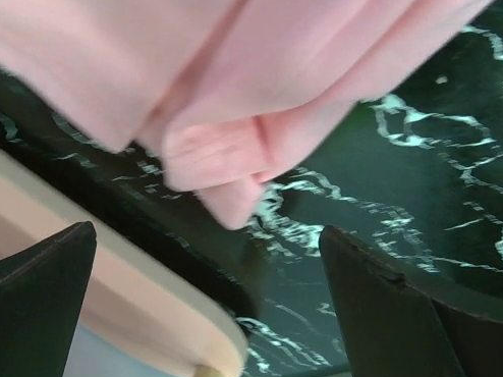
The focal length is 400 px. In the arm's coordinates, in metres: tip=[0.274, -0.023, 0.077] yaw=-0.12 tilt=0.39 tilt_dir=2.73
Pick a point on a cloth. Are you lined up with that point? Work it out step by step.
Cloth: at (190, 36)
Where the gripper would land: (247, 155)
Gap right in the picture ≈ -0.034 m
Gap up in the picture ≈ 0.044 m
Picture right, in the arm's axes = (cos(yaw), sin(yaw)) = (cos(-0.12), sin(-0.12)) = (0.993, -0.120)
Picture up, in the arm's axes = (-sin(yaw), cos(yaw)) = (0.120, 0.993)
Move = gap right × picture right + gap up × picture up = -0.034 × (0.993, -0.120) + 0.044 × (0.120, 0.993) = (-0.028, 0.048) m
Target = tip + move = (0.274, -0.023) + (-0.028, 0.048) = (0.246, 0.025) m
Length of the move = √((-0.028)² + 0.048²) = 0.056 m
Lined up (within 0.02 m)? 0.056 ≥ 0.02, so no
